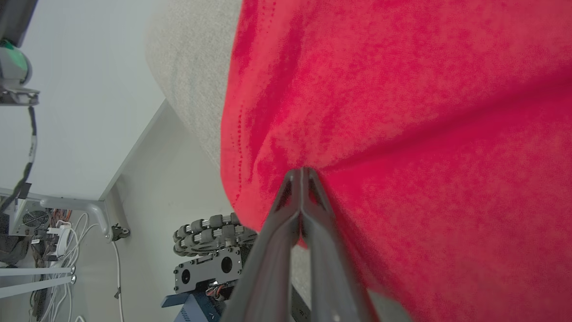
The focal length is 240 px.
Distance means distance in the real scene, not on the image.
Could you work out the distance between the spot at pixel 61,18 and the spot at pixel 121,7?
roughly 14.6 cm
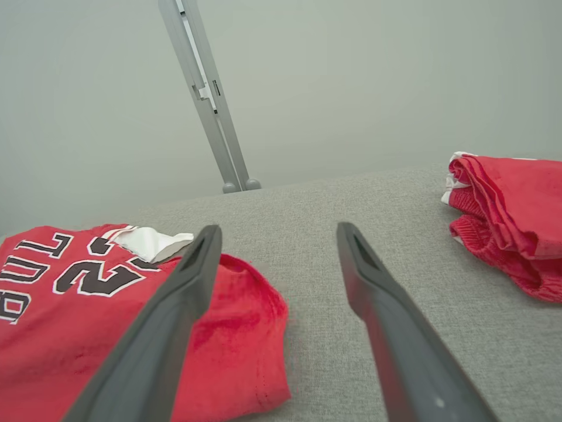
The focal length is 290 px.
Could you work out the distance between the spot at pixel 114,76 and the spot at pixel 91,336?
roughly 69.9 cm
